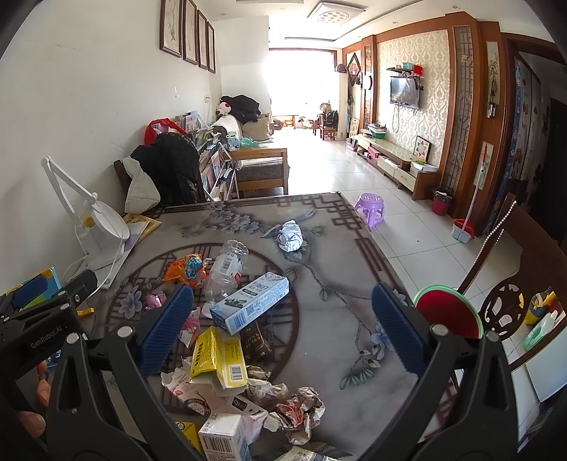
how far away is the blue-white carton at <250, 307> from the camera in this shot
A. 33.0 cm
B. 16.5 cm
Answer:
A. 33.0 cm
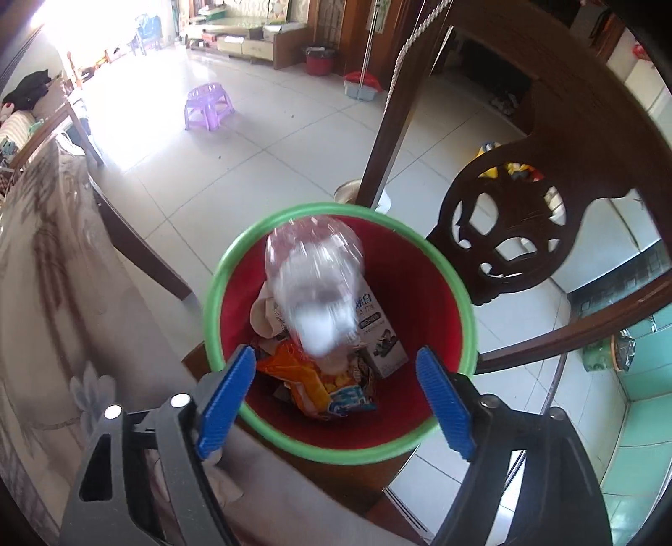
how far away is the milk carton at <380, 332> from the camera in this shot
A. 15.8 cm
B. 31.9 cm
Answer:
B. 31.9 cm
